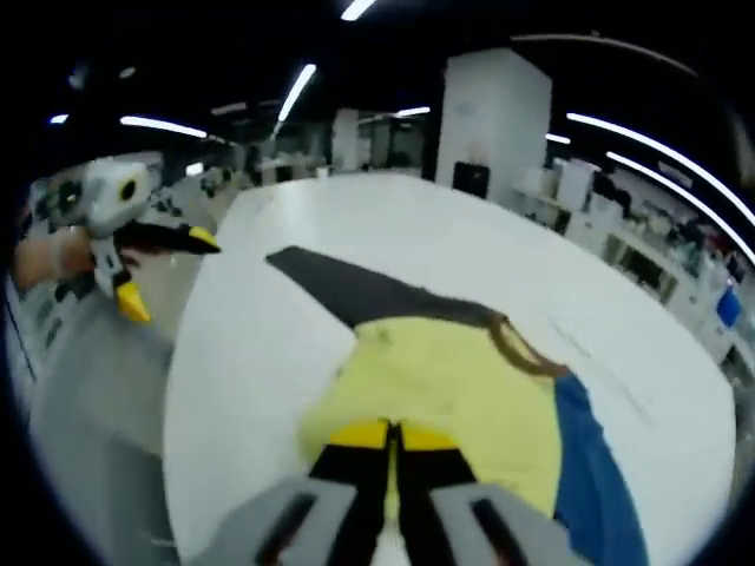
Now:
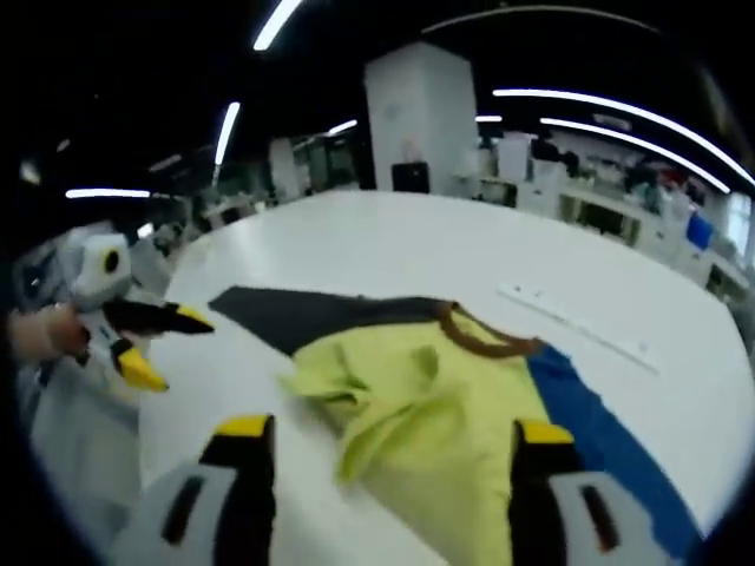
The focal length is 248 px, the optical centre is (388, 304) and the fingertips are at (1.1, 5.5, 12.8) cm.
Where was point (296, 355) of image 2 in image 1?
[359, 328]
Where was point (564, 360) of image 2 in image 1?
[583, 391]
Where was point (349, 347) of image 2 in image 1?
[409, 332]
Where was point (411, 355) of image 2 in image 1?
[459, 352]
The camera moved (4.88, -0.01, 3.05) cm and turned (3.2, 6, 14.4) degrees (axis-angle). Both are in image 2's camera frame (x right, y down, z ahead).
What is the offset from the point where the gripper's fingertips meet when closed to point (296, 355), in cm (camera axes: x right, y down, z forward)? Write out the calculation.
In image 1: (359, 328)
Lens distortion: too large to triangulate
Estimated depth ≈ 28.1 cm
Right of the camera ≈ -11.1 cm
Down from the camera ≈ 6.2 cm
From the fingertips = (right, down, depth) − fingertips = (-11.1, 6.2, 28.1) − (1.1, 5.5, 12.8) = (-12.2, 0.7, 15.3) cm
Between the fingers? no
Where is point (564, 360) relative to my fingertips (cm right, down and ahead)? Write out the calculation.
In image 1: (583, 391)
Lens distortion: too large to triangulate
Estimated depth ≈ 21.8 cm
Right of the camera ≈ 19.3 cm
Down from the camera ≈ 6.1 cm
From the fingertips = (right, down, depth) − fingertips = (19.3, 6.1, 21.8) − (1.1, 5.5, 12.8) = (18.2, 0.6, 9.0) cm
Between the fingers? no
